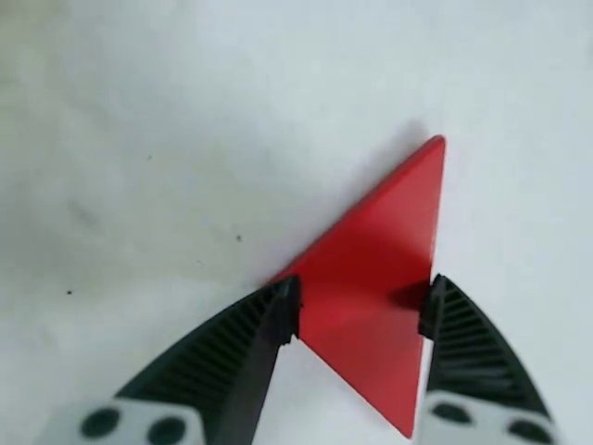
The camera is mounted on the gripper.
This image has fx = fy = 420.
- Range to the spot at (501,212)?
- About 0.129m from the camera.
- How much extra depth does the spot at (568,326) have over the spot at (504,192)?
- That's about 0.024m.
- Estimate depth: the spot at (569,222).
- I'd estimate 0.132m.
- Camera-to-spot at (543,195) range?
- I'd say 0.127m.
- I need the actual distance from the spot at (488,244) to the spot at (543,195), not the on-screen one.
- Roughly 0.021m.
